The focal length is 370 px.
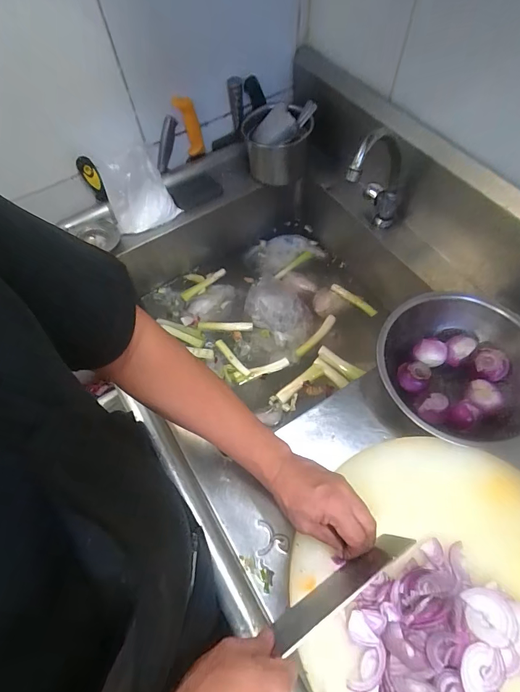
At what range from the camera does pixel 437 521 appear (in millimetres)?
462

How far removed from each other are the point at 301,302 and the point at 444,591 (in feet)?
2.05

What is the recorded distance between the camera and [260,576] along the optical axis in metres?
0.51

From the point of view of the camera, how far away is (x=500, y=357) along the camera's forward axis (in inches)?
23.07

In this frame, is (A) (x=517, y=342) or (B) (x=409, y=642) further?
(A) (x=517, y=342)

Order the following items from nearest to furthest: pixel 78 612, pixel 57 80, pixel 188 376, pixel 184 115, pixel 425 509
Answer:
pixel 78 612, pixel 188 376, pixel 425 509, pixel 57 80, pixel 184 115

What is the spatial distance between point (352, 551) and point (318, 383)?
422mm

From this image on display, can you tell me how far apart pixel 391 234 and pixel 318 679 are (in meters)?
0.74

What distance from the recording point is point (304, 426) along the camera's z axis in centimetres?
60.7

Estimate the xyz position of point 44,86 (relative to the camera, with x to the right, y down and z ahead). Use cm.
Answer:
(-36.0, -43.3, 61.3)

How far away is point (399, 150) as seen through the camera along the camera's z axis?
601 mm

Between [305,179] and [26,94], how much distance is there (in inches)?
21.99

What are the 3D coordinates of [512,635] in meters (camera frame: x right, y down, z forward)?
(0.273, 0.313, 0.397)

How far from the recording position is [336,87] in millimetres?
745

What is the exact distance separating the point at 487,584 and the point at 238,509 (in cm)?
32.3

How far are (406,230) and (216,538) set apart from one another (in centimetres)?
68.0

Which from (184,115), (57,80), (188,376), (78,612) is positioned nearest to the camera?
(78,612)

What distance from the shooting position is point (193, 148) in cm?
80.6

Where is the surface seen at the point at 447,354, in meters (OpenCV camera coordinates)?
(0.305, 0.014, 0.598)

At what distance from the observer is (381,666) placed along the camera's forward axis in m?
0.39

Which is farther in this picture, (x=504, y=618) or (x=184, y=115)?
(x=184, y=115)

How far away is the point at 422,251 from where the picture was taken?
760mm

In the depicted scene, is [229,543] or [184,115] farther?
[184,115]
